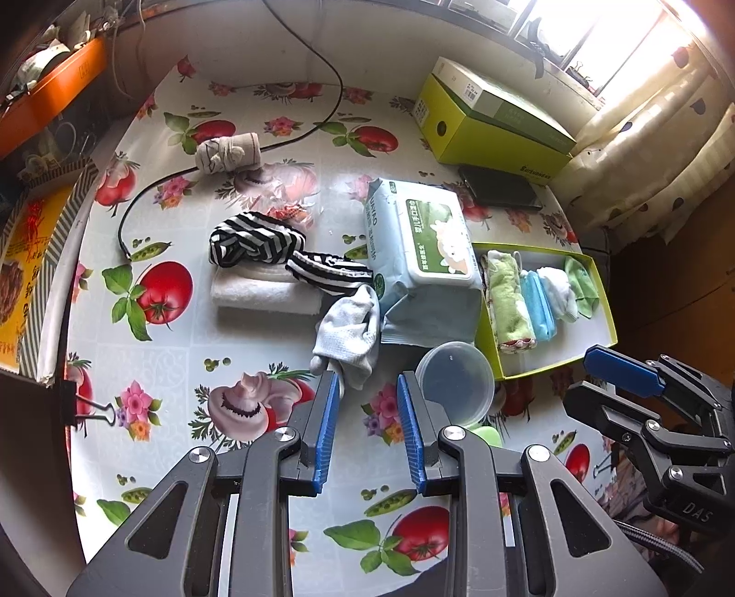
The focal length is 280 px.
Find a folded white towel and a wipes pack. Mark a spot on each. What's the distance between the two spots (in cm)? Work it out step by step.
Folded white towel: at (262, 294), depth ≈ 23.1 cm
Wipes pack: at (422, 244), depth ≈ 23.3 cm
Gap in the image plane ≈ 14.4 cm
Depth gap = 23.3 - 23.1 = 0.2 cm
Straight-line distance = sqrt(gap in the image plane^2 + depth gap^2) = sqrt(14.4^2 + 0.2^2) = 14.4 cm
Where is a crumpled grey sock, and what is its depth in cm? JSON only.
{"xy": [349, 335], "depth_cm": 20.9}
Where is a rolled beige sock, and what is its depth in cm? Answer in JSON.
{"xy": [227, 152], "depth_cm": 25.8}
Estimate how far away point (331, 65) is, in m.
0.346
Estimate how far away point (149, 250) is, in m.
0.236
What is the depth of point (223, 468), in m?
0.066
